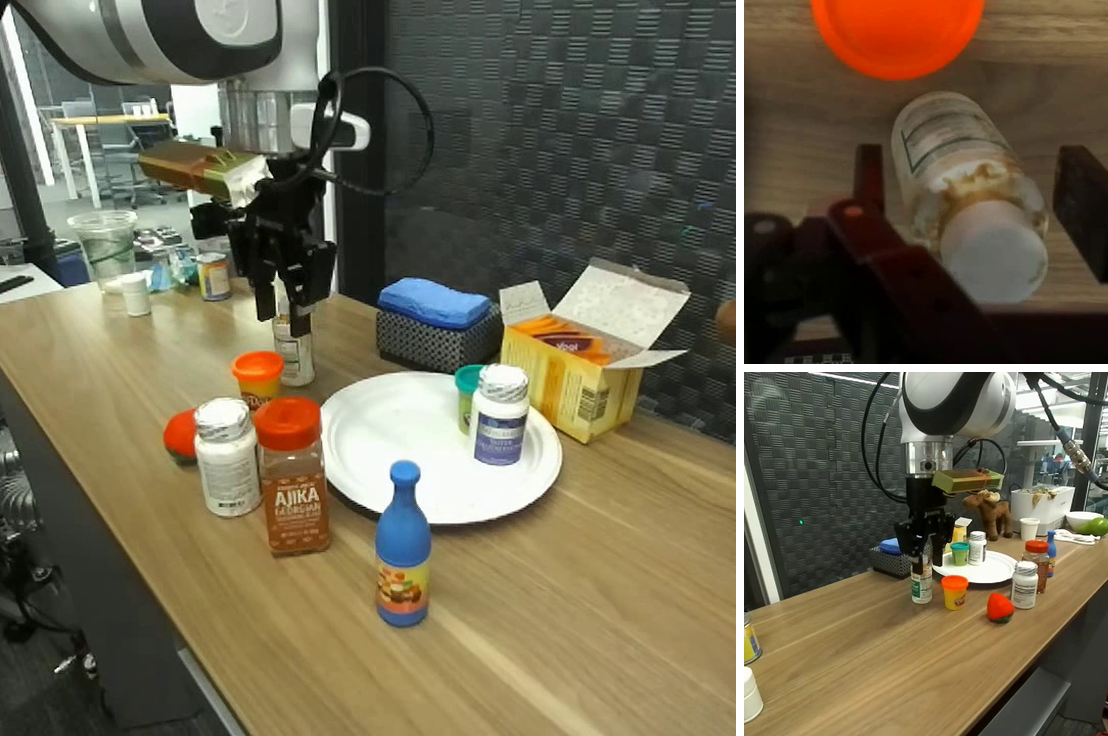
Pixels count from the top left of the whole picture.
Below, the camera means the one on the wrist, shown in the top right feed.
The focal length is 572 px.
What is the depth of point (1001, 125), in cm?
24.0
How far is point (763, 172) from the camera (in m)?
0.243
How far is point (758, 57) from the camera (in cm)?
22.7
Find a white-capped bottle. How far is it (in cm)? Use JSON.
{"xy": [961, 183], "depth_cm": 16.1}
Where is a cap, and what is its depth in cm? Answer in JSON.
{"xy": [996, 254], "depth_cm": 14.6}
